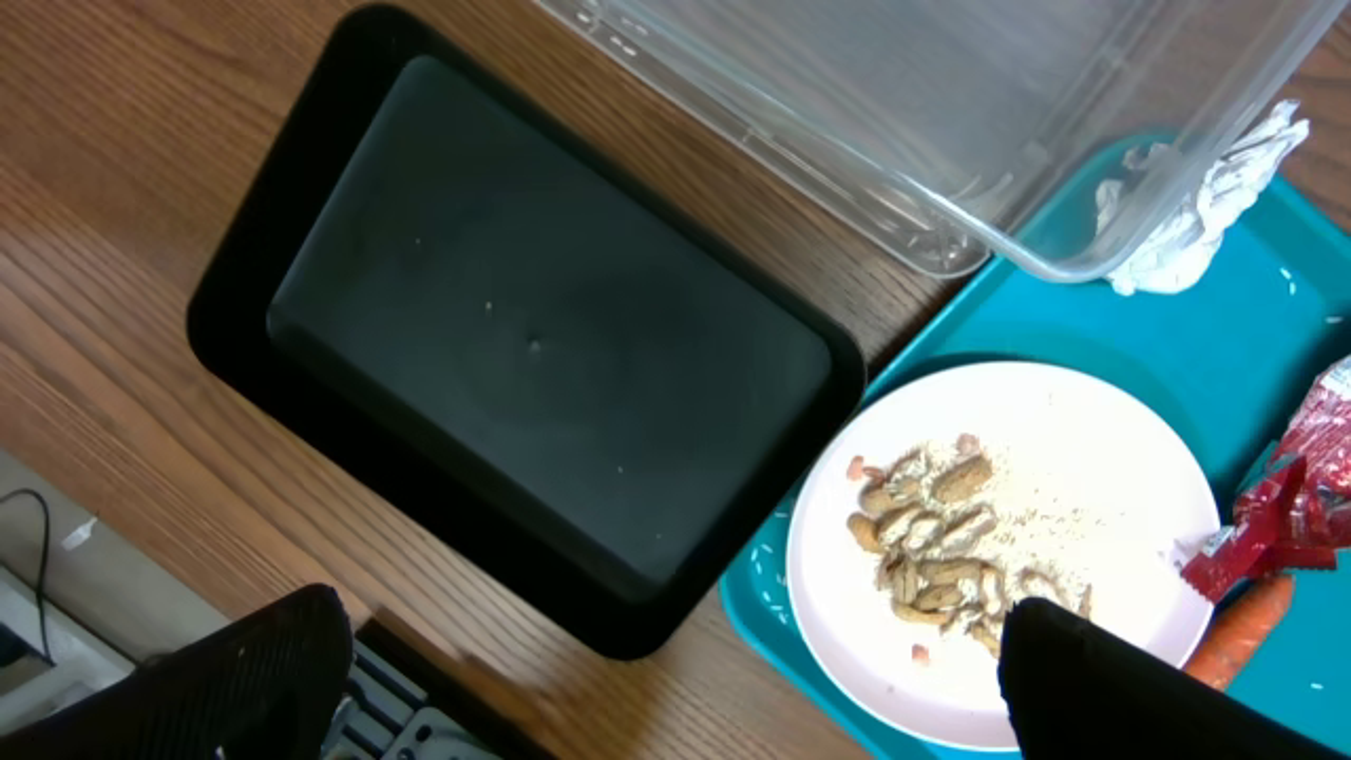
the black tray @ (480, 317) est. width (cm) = 19.3
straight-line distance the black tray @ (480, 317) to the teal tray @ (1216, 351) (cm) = 33.8
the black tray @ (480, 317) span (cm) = 27.3
